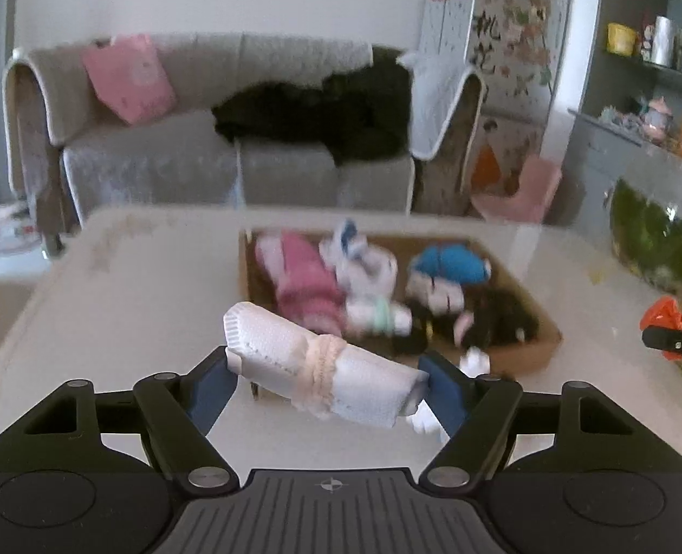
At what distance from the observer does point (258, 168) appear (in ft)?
3.893

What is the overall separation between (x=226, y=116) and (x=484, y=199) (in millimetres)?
1044

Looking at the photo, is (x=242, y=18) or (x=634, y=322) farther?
(x=242, y=18)

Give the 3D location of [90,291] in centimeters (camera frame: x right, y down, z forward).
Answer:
(-29.7, 1.8, 41.9)

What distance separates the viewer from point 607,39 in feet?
3.843

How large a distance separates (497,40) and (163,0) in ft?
4.610

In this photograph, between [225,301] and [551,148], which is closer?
[225,301]

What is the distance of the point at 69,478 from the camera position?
0.169 feet

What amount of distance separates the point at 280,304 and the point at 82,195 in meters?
1.097

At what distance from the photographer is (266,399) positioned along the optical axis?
33.9 centimetres

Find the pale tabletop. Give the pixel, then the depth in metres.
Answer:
(127, 276), 0.456 metres

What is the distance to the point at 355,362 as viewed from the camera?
0.430 ft

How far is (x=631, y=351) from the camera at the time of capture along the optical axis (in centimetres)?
45.9

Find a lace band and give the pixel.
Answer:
[319,363]

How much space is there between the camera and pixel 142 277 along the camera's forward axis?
0.460 meters

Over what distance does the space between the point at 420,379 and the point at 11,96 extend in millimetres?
1437

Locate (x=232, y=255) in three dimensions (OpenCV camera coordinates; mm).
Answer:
(-145, -29, 530)

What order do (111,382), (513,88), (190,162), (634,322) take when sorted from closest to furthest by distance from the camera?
(111,382), (634,322), (190,162), (513,88)

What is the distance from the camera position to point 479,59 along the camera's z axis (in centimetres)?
133.7
